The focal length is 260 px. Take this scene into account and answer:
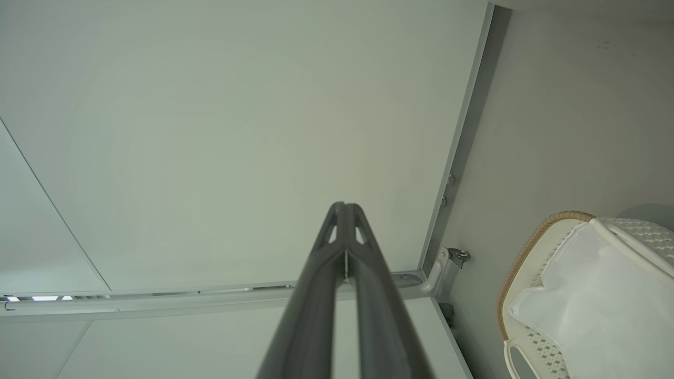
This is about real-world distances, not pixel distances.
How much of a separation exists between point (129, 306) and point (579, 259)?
1261 millimetres

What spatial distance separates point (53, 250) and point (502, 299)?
127.1 centimetres

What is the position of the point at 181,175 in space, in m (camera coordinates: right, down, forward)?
(-0.447, -0.093, 0.722)

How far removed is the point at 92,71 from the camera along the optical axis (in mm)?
547

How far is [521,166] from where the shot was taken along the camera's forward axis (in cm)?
62.1

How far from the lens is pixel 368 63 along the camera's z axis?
629mm

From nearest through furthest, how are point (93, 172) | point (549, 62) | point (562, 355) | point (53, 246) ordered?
point (562, 355)
point (549, 62)
point (93, 172)
point (53, 246)

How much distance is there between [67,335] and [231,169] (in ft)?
2.567

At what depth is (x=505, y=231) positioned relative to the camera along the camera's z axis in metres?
0.679

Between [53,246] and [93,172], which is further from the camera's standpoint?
[53,246]

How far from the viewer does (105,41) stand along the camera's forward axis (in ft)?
1.711

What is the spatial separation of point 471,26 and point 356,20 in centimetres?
27.2

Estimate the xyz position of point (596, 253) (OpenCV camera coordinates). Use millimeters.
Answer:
(409, 74, 393)

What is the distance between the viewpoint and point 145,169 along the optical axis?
0.696m

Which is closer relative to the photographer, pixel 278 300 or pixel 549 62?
pixel 549 62

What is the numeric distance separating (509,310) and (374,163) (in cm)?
50.0

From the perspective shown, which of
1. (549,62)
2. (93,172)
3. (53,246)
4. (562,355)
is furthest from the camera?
(53,246)

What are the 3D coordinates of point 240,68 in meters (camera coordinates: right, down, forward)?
(-0.235, -0.332, 0.608)

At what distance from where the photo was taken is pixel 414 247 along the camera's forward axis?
1.019 metres

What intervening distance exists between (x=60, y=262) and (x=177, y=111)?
0.703m

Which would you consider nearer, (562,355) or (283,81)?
(562,355)

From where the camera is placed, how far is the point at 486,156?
0.743 meters

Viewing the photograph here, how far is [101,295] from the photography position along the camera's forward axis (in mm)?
919
